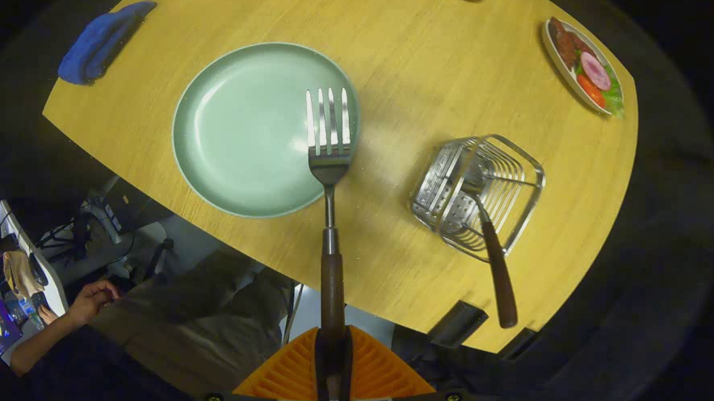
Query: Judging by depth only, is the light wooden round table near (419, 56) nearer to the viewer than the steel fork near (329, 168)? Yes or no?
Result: no
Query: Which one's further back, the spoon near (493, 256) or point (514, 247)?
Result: point (514, 247)
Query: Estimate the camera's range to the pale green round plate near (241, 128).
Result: 27.2 cm
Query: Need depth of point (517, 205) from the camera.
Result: 29.2 cm
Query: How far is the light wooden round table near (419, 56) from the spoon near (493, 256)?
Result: 26.3 cm
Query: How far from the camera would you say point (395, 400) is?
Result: 6.1 cm
